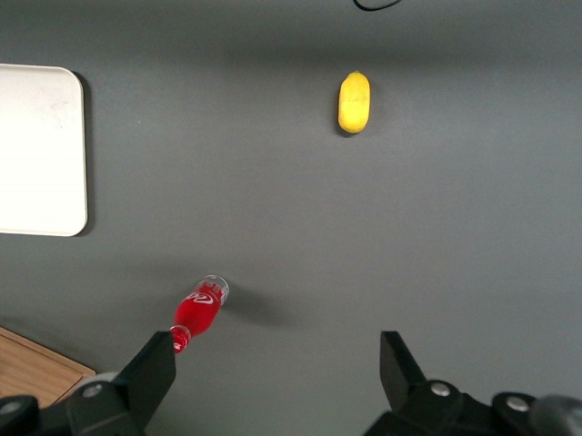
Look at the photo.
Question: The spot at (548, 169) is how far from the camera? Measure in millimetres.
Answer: It's about 569 millimetres away.

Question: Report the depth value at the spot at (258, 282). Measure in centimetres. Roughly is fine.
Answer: Roughly 60 centimetres from the viewpoint.

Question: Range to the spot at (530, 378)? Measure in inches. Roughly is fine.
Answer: Its depth is about 25 inches.

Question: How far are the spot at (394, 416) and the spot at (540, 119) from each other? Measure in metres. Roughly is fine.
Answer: Roughly 0.64 metres in a straight line.

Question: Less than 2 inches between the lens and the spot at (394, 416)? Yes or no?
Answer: no

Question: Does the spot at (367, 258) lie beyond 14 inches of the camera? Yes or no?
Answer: yes

